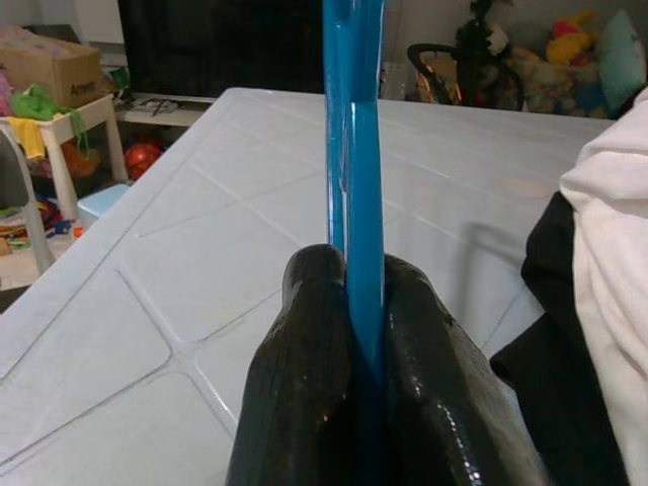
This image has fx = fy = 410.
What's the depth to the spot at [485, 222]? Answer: Somewhere near 358 mm.
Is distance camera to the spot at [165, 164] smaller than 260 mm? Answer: No
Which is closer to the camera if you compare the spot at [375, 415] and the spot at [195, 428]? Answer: Looks like the spot at [375, 415].
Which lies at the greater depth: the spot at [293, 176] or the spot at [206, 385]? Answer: Probably the spot at [293, 176].
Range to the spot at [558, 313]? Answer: The spot at [558, 313] sits about 227 mm away.
